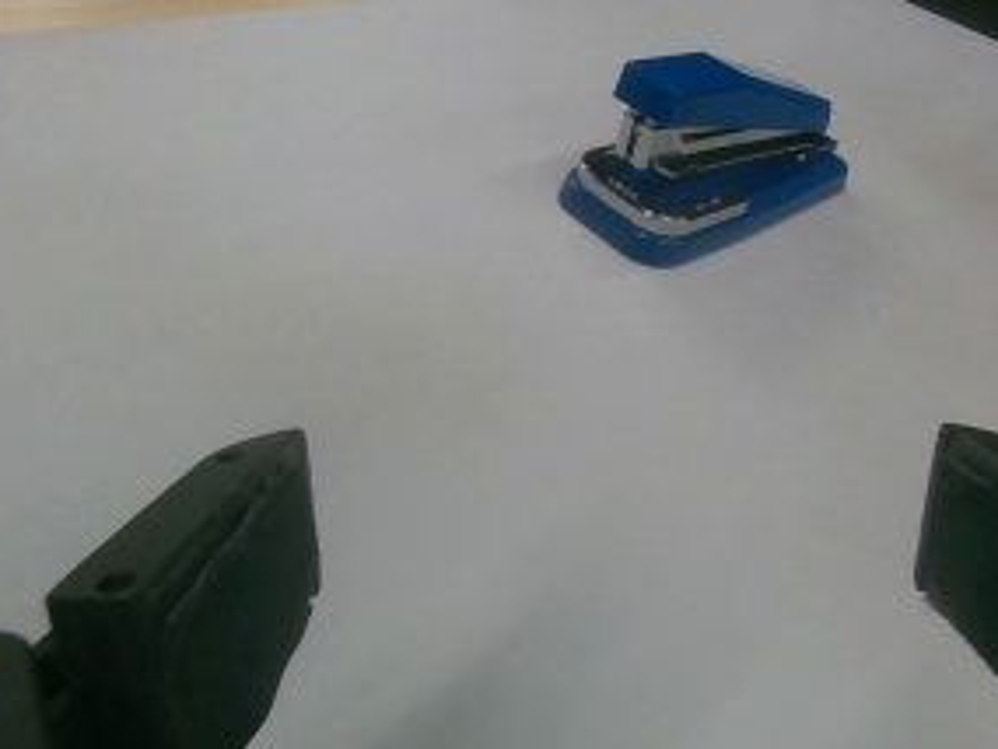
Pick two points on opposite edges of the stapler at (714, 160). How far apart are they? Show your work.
Actual span ≈ 7.6 cm
Edges: (660, 264), (760, 76)
Span in pixels = √((760 - 660)² + (264 - 76)²) = 213 px
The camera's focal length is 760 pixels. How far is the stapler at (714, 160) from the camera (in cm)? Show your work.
Distance = focal length × actual span / span in pixels = 760 × 7.6 / 213 = 27.1 cm
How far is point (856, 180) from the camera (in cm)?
34.5
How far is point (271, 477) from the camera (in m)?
0.083
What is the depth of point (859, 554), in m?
0.195
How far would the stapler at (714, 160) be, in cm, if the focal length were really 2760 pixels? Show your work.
Distance = focal length × actual span / span in pixels = 2760 × 7.6 / 213 = 98.5 cm
